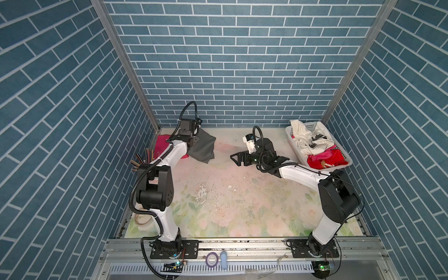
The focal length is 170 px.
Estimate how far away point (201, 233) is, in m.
0.80
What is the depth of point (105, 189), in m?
0.76
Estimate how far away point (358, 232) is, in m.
0.81
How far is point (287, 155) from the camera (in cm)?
108.9
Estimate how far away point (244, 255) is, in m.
0.74
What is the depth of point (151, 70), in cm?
94.3
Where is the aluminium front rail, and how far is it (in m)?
(267, 259), 0.732 m
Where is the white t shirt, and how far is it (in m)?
(315, 141), 1.020 m
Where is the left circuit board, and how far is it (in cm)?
(177, 267), 73.5 cm
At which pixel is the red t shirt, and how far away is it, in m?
(337, 159), 0.956 m
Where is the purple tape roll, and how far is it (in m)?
(211, 266), 0.714 m
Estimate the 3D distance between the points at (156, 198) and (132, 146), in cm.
59.6
